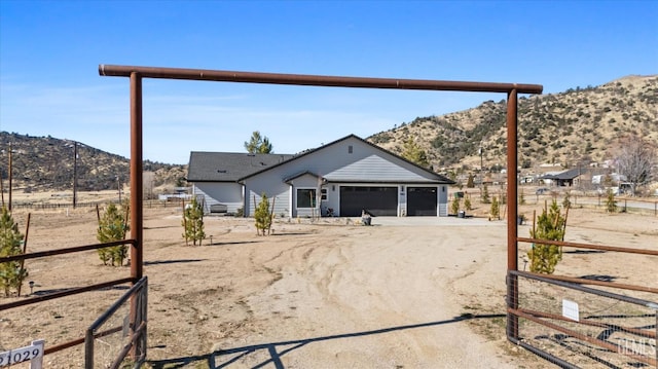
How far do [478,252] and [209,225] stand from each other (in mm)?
16956

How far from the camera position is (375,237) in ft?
72.7

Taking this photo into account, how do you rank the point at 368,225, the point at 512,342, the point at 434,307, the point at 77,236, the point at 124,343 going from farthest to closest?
the point at 368,225
the point at 77,236
the point at 434,307
the point at 512,342
the point at 124,343

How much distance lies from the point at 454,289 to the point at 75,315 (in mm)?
8147

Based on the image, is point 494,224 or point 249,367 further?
point 494,224

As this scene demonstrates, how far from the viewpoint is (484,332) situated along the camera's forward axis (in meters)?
7.53

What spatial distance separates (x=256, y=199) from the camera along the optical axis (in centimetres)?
3406

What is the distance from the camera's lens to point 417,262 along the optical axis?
15.0m

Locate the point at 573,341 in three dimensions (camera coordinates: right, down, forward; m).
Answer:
(3.77, 2.43, 7.01)

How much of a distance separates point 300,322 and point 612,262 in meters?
12.4

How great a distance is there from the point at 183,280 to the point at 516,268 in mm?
8309

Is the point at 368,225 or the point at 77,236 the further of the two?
the point at 368,225

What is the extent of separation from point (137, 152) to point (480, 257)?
13132 millimetres

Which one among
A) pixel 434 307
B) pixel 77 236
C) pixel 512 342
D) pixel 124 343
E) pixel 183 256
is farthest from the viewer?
pixel 77 236

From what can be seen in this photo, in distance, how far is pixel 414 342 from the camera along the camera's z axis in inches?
275

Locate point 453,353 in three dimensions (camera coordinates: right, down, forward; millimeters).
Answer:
(1805, 2436, 6566)

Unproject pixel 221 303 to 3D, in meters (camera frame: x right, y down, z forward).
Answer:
(-2.23, 2.47, 9.43)

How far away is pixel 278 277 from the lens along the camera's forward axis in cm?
1241

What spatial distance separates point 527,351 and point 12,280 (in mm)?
10424

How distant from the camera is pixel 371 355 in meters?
6.47

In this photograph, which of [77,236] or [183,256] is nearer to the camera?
[183,256]

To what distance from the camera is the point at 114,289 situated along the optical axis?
10.7 meters

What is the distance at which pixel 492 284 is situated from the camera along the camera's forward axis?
11594 mm
